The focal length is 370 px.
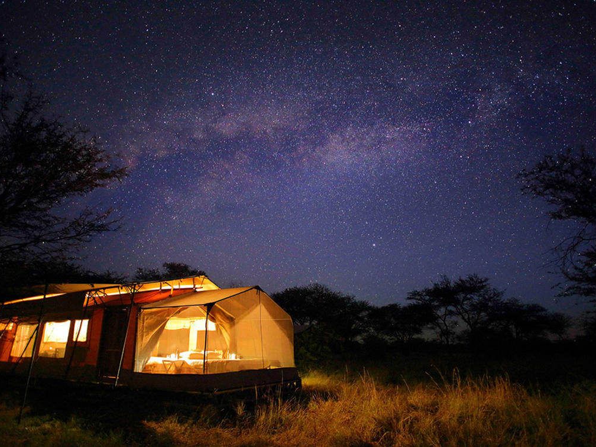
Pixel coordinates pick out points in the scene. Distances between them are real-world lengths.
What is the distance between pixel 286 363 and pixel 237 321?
2.05 meters

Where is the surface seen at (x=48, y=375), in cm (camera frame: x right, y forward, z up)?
(-675, 977, -410)

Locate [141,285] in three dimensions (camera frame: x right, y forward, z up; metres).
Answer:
(-4.12, 9.58, -1.62)

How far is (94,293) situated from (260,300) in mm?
4261

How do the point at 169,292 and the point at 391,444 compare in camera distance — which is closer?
the point at 391,444

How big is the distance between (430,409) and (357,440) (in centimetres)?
175

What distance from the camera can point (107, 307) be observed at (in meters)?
9.95

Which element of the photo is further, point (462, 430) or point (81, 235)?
point (81, 235)

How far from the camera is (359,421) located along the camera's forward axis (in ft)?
16.8

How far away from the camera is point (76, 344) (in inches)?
374

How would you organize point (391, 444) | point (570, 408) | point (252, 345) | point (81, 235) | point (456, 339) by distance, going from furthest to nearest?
point (456, 339)
point (252, 345)
point (81, 235)
point (570, 408)
point (391, 444)

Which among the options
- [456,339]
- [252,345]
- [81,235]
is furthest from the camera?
[456,339]

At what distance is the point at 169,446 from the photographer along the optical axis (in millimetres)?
4545

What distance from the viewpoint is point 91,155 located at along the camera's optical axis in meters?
7.86

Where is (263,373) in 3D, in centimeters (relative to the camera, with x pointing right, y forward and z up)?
(-85, 896, -363)

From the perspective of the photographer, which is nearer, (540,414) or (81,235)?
(540,414)

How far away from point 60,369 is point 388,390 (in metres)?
8.48

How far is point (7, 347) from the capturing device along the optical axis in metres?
12.3

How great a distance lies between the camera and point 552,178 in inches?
469

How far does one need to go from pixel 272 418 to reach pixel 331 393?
3.15m

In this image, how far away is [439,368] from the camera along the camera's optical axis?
47.7 ft

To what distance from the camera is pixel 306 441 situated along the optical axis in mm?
4740

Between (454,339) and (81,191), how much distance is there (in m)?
28.4
